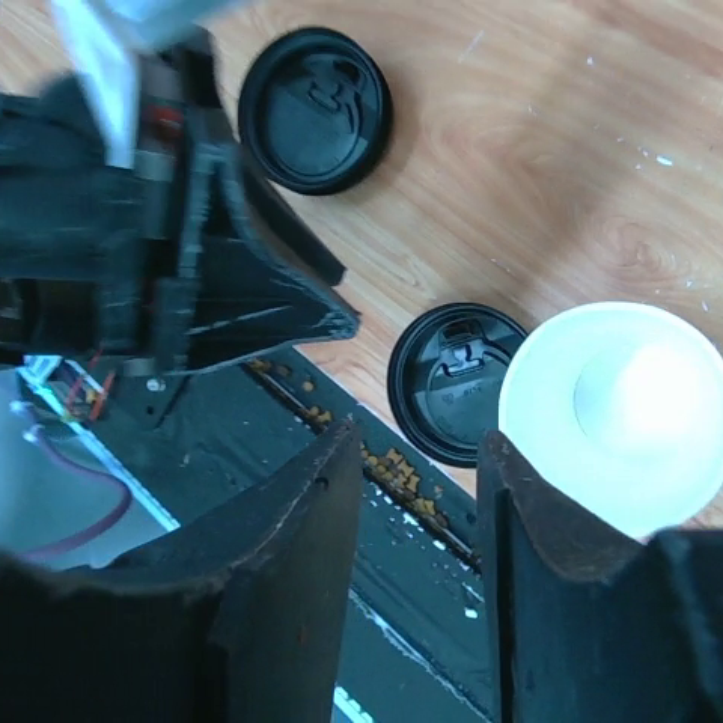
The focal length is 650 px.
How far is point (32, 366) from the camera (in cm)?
49.7
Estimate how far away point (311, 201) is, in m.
0.413
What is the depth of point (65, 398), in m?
0.483
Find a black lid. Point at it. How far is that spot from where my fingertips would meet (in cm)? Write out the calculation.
Where the fingertips would meet: at (416, 436), depth ≈ 14.9 cm
Black lid: at (314, 106), depth ≈ 38.3 cm
Ahead = object depth − fingertip depth = 38.3 − 14.9 = 23.4 cm
Right of the fingertips ≈ -7.0 cm
Down from the fingertips ≈ -16.8 cm
Straight-line distance = √(ahead² + right² + down²) = √(23.4² + (-7.0)² + (-16.8)²) = 29.6 cm
